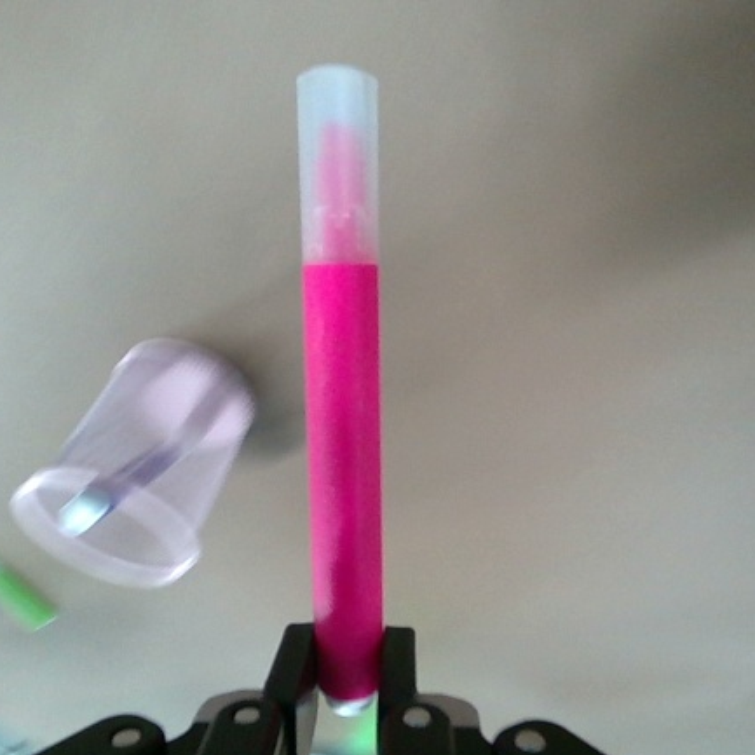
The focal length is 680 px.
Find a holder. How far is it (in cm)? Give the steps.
Location: (136, 466)
Edges: (84, 415), (208, 514)
Span in the image = √((208 - 84)² + (514 - 415)²) = 159 px
Physical span ≈ 8.1 cm
Distance from the camera = focal length · physical span / span in the image = 680 · 8.1 / 159 = 34.6 cm
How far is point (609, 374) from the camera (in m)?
0.317
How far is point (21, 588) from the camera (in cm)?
68.4
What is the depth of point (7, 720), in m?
1.149
